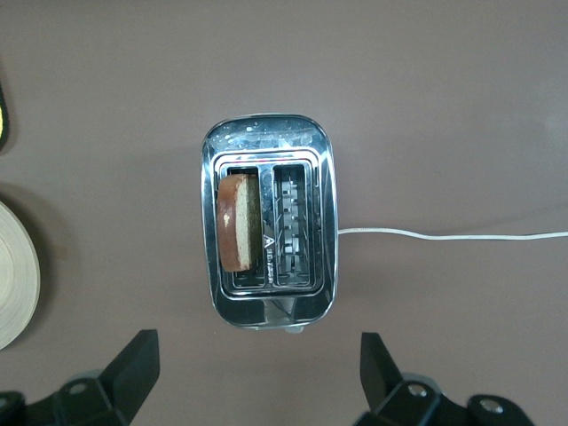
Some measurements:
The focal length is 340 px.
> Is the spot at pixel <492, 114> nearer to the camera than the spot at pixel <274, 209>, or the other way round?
the spot at pixel <274, 209>
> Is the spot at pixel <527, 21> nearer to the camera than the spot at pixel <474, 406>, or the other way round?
the spot at pixel <474, 406>
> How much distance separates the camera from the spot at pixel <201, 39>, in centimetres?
54.4 cm
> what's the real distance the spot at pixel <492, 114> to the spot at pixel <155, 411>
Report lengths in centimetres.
77.2 cm
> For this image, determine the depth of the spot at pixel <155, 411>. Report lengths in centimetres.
61.7 cm
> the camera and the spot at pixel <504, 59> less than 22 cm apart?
no
